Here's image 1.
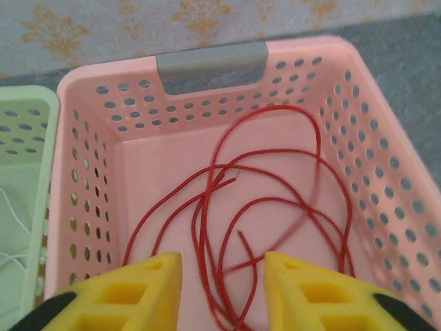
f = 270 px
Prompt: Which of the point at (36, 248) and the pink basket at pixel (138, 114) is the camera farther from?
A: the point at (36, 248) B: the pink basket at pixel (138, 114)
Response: B

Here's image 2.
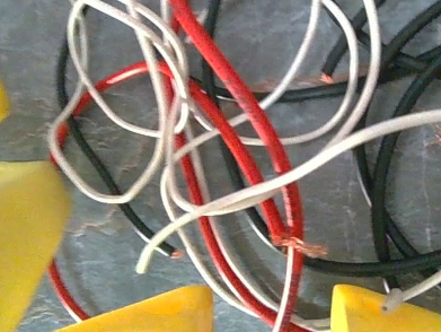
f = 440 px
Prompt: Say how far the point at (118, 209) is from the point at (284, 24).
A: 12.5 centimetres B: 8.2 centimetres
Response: B

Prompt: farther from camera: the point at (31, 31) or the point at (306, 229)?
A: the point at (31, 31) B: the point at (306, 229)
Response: A

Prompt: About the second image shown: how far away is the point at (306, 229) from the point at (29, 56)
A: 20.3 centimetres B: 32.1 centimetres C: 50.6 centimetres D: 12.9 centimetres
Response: D

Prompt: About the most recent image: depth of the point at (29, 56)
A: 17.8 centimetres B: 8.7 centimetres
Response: A

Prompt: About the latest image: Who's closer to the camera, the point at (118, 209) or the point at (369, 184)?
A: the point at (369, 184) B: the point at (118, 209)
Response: A

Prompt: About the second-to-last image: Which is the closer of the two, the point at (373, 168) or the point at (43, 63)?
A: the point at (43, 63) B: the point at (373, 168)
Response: B

